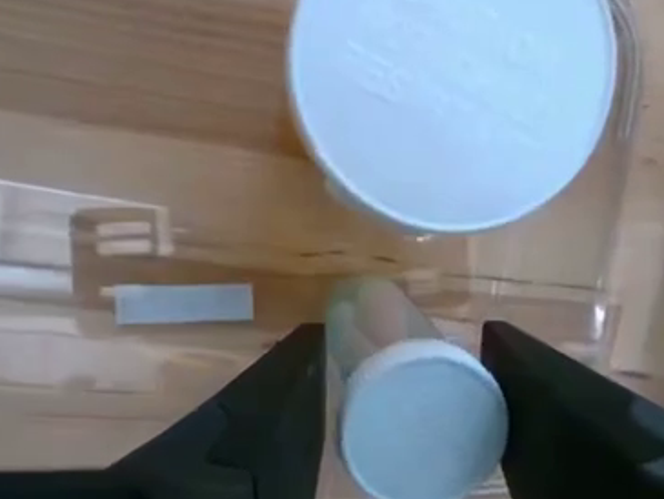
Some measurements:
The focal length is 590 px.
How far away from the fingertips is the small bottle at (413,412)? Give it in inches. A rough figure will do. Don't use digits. one inch
